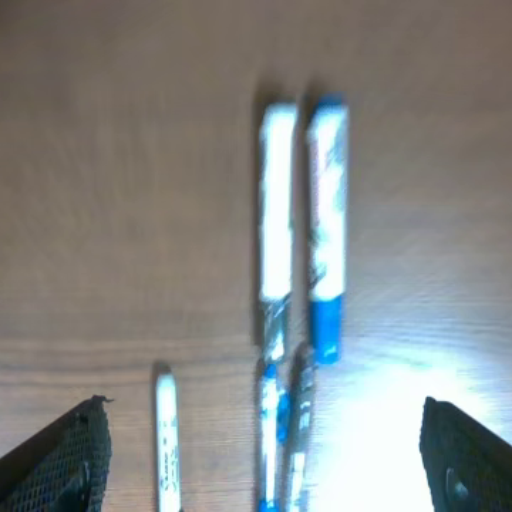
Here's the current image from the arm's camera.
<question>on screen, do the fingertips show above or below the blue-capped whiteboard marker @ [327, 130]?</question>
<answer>Below.</answer>
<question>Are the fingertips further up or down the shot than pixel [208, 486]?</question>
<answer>Up.</answer>
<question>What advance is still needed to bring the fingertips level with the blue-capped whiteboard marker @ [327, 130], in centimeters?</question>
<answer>16.1 centimeters.</answer>
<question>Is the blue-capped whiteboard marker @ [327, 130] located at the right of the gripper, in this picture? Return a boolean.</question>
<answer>true</answer>
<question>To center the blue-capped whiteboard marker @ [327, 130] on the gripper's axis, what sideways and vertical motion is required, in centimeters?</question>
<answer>Right 2.8 centimeters; up 3.2 centimeters.</answer>
